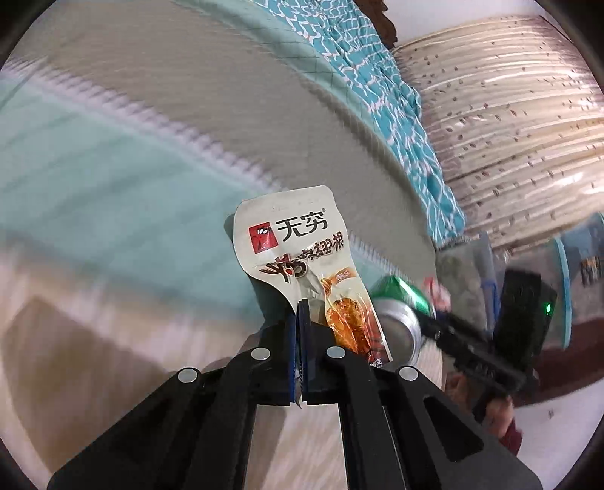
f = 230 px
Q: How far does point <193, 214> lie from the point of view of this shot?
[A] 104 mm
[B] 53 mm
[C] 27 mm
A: [A]
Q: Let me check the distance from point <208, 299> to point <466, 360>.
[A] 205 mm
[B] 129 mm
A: [A]
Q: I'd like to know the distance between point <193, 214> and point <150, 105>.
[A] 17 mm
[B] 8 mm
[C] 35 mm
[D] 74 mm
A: [D]
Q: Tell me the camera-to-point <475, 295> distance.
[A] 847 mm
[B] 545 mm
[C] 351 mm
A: [B]
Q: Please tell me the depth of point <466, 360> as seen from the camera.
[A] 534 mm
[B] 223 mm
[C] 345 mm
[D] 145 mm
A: [D]
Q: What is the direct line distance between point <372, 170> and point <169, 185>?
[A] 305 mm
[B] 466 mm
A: [A]
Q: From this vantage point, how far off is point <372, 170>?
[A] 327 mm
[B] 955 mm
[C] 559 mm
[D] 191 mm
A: [A]
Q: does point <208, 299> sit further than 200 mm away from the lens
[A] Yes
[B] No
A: [B]
